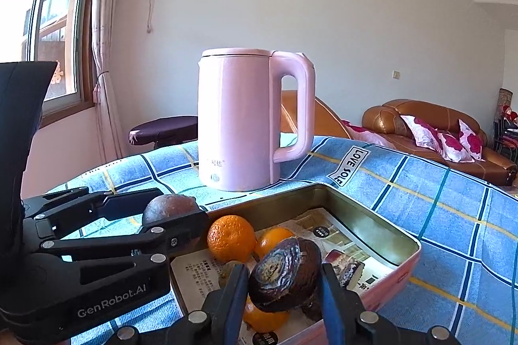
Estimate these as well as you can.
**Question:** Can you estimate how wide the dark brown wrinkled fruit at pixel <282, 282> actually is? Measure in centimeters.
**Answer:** The dark brown wrinkled fruit at pixel <282, 282> is approximately 4.1 cm in width.

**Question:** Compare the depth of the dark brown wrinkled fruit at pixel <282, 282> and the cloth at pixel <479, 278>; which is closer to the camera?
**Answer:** Between the cloth at pixel <479, 278> and the dark brown wrinkled fruit at pixel <282, 282>, the nearer to the camera turns out to be the dark brown wrinkled fruit.

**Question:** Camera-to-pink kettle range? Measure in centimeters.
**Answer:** Relative to the camera, the pink kettle sits at a depth of 34.3 cm.

